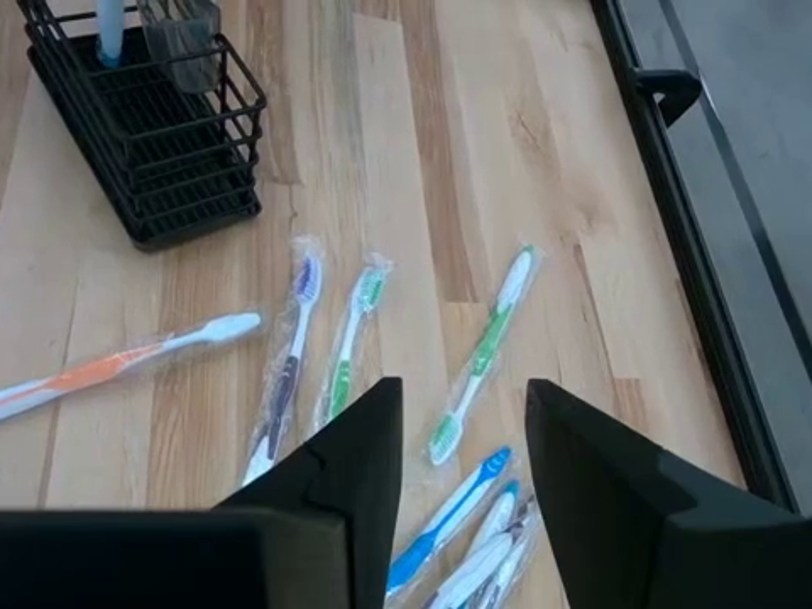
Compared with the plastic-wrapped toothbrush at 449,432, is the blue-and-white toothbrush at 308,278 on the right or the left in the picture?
Left.
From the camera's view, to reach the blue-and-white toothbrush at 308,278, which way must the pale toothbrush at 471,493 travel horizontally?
Left.
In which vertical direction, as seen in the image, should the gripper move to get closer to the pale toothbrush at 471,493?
Down.
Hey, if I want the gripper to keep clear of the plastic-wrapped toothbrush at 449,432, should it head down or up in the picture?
Up.
